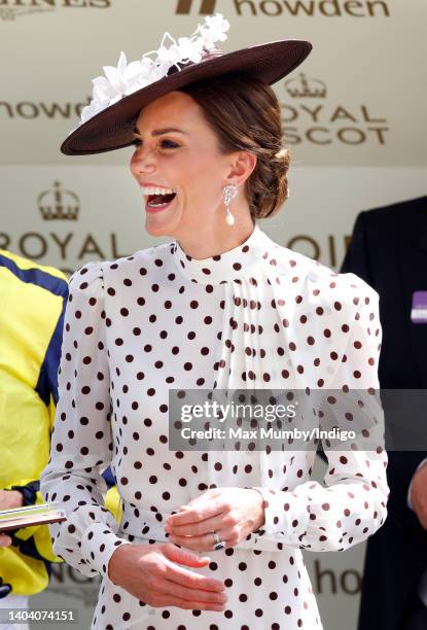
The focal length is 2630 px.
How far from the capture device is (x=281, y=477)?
4702 millimetres

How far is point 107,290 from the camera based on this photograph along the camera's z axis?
4931 mm

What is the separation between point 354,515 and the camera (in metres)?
4.59

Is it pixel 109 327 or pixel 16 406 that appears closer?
pixel 109 327

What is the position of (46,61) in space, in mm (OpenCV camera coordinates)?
(-436, -664, 6893)

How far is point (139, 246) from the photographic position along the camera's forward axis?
7.15 metres

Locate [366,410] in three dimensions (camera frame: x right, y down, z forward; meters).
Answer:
(0.28, 0.17, 4.83)

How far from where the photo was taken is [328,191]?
7.22 meters

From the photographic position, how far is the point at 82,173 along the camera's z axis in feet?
23.3

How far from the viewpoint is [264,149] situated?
4853 millimetres

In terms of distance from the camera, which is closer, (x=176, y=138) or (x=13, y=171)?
(x=176, y=138)

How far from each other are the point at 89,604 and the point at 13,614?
1290 millimetres

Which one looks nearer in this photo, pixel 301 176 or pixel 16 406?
pixel 16 406

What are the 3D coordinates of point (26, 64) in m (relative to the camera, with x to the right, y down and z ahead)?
(-0.49, -0.66, 6.89)

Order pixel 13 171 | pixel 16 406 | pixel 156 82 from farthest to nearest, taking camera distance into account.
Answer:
pixel 13 171, pixel 16 406, pixel 156 82

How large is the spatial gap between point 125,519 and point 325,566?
240 centimetres

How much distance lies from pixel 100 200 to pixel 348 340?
2.37 metres

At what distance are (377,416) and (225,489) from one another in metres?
0.59

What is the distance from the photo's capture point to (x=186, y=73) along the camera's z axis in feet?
15.2

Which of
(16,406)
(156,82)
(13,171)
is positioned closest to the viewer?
(156,82)

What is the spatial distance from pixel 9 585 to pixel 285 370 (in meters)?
1.10

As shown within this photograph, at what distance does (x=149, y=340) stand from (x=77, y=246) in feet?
7.49

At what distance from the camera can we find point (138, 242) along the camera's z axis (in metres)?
7.15
